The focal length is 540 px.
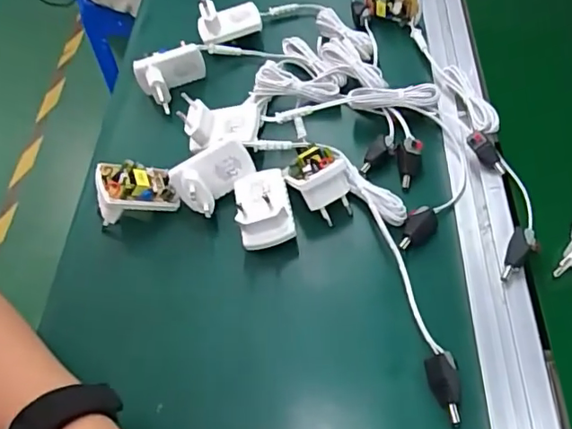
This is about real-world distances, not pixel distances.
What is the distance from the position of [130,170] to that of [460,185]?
251 millimetres

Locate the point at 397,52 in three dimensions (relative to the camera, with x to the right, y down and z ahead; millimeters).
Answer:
(106, -154, 488)

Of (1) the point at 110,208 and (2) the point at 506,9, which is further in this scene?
(2) the point at 506,9

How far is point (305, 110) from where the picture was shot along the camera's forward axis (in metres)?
0.431

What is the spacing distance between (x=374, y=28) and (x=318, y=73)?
91 millimetres

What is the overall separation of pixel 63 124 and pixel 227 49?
1.473 m

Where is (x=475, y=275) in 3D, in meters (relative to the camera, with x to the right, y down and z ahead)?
(0.136, 0.042, 0.377)

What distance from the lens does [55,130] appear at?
1838mm

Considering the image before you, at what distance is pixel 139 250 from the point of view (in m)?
0.429

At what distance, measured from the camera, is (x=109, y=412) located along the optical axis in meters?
0.288

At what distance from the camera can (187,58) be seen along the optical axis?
1.589ft

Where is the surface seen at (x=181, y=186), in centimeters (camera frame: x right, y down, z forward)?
(-7.4, -2.2, 39.6)

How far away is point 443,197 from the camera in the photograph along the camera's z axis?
1.310 ft

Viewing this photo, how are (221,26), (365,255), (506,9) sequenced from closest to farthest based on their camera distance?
(365,255) < (221,26) < (506,9)

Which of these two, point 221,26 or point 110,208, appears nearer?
point 110,208

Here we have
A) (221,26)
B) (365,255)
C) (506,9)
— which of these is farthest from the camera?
(506,9)

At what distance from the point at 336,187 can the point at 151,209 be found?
0.142m

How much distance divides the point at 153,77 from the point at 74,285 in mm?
186

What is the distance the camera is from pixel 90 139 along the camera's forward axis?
1726 millimetres

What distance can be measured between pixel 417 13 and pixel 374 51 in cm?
6.9

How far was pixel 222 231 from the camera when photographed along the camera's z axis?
1.381 ft

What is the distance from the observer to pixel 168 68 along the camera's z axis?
19.17 inches
